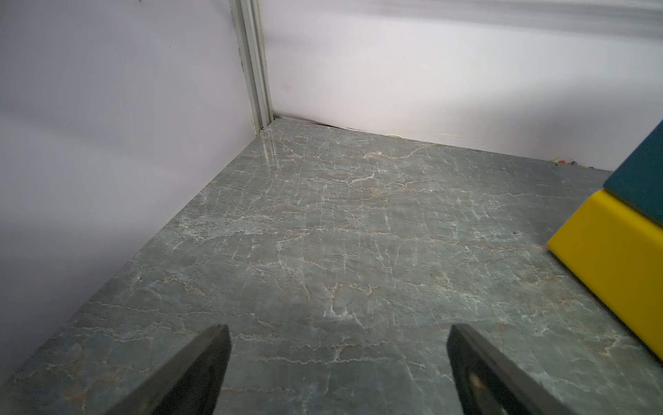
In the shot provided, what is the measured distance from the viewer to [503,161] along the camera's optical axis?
37.7 cm

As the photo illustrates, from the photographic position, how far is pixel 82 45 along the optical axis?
0.194 meters

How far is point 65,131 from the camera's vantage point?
0.192 metres

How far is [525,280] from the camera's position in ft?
0.739

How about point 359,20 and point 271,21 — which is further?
point 271,21

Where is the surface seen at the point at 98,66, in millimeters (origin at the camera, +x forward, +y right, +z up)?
(207, -210, 115)

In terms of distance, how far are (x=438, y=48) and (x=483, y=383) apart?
40.4 cm

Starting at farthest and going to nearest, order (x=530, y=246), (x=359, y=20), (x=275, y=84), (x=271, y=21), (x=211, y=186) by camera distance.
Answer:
(x=275, y=84) → (x=271, y=21) → (x=359, y=20) → (x=211, y=186) → (x=530, y=246)

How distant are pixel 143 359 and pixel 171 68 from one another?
27.9cm

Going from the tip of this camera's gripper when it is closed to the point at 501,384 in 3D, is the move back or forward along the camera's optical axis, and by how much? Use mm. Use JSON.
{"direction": "back", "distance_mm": 31}

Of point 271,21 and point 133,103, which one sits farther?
point 271,21

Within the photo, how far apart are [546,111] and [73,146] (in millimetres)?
584

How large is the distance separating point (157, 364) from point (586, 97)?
23.18 inches

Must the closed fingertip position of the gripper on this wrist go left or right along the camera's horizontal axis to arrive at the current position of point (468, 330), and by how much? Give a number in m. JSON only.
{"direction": "right", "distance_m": 0.050}

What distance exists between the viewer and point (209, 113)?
333mm

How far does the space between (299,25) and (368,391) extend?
453 mm

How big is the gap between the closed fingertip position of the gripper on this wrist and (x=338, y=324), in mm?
107

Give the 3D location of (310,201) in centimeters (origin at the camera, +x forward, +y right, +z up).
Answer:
(29.7, -3.0, 0.3)

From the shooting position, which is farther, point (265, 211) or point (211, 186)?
point (211, 186)

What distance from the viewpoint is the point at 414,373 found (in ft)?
0.559

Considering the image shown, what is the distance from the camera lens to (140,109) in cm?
24.6

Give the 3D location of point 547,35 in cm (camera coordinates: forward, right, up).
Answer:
(31.4, 28.8, 21.4)

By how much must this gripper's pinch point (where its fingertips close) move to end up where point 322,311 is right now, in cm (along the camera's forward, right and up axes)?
(10.6, -1.0, -3.6)

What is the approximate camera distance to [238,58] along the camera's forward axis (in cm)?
37.7

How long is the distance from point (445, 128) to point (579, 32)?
0.186 metres

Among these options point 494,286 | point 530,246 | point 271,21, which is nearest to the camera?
point 494,286

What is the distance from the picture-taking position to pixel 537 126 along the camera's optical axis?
37.5 centimetres
